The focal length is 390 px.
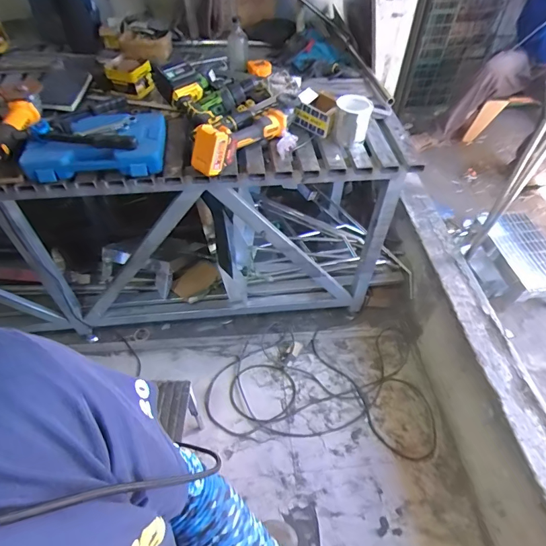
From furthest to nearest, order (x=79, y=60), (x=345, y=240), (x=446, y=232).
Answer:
(x=345, y=240) > (x=446, y=232) > (x=79, y=60)

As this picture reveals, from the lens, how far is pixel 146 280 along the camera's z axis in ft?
5.318

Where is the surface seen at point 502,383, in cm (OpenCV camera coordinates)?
(70.6, 34.0, 119.3)

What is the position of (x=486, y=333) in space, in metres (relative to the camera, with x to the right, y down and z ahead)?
(0.725, 0.207, 1.316)

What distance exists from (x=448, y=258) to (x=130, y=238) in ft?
4.401

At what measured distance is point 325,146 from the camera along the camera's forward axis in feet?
3.934

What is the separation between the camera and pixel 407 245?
5.558 feet

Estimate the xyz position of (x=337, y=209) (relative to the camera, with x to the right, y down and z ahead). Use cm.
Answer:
(33.4, -32.7, 199.6)

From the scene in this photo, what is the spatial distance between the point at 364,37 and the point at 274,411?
1460 millimetres

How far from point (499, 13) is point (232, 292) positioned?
6.506 ft

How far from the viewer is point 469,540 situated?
1.241 m

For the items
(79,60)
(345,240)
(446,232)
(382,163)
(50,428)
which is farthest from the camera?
(345,240)

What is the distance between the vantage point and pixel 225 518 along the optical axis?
421 millimetres

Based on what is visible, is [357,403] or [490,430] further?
[357,403]

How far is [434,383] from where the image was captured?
1.604 meters

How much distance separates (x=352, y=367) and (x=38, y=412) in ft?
4.985

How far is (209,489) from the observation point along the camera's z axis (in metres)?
0.418

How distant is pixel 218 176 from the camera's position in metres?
1.078

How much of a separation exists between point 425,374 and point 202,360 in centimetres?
94.4

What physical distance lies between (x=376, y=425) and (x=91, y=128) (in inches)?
55.21

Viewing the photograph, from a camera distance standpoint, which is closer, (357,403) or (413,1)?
(357,403)

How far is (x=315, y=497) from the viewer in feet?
4.316

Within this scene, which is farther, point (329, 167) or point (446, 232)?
point (446, 232)
